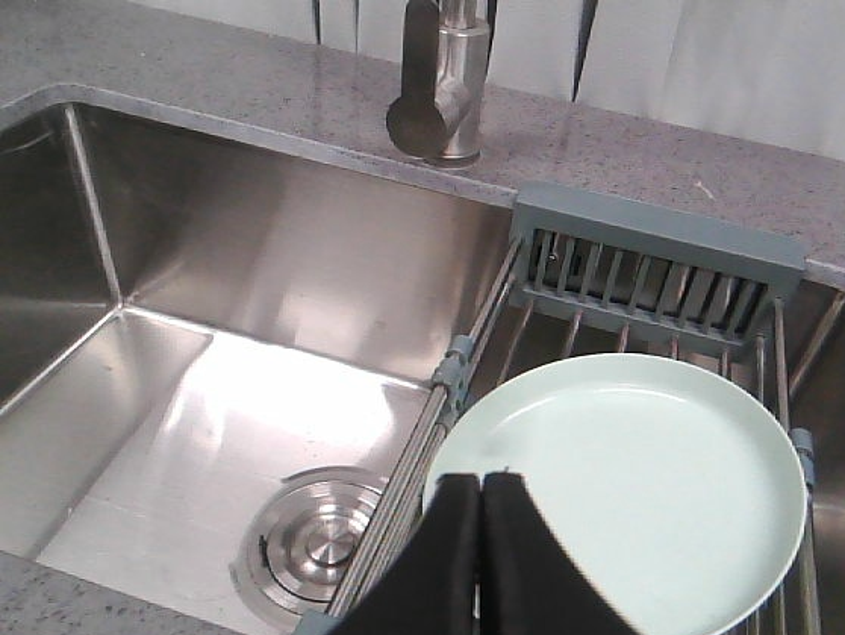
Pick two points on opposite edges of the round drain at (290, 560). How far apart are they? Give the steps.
Actual size ≈ 12.5 cm
Edge pixels: (263, 617), (338, 466)
Apparent size = √((338 - 263)² + (617 - 466)²) = 169 px
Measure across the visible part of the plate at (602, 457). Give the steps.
Actual size ≈ 17.8 cm
Edge pixels: (494, 390), (784, 571)
Apparent size = √((784 - 494)² + (571 - 390)²) = 342 px
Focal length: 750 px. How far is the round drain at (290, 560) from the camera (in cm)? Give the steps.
Distance = focal length · actual size / apparent size = 750 · 12.5 / 169 = 55.5 cm
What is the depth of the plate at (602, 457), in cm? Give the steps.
Distance = focal length · actual size / apparent size = 750 · 17.8 / 342 = 39.0 cm
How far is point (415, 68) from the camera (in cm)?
45.6
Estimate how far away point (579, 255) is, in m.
0.525
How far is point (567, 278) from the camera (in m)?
0.534
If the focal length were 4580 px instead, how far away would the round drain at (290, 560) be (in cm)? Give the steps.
Distance = focal length · actual size / apparent size = 4580 · 12.5 / 169 = 338.8 cm
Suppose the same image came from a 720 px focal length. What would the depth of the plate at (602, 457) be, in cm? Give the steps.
Distance = focal length · actual size / apparent size = 720 · 17.8 / 342 = 37.5 cm
